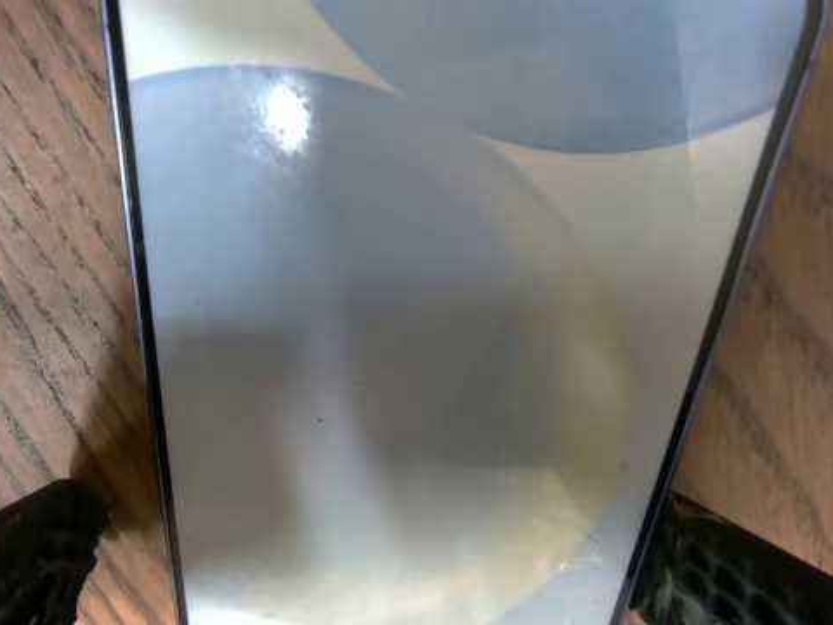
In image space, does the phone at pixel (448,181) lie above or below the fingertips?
above

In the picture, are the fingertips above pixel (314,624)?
yes

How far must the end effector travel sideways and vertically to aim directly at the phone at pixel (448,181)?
right 1.2 cm, up 5.5 cm

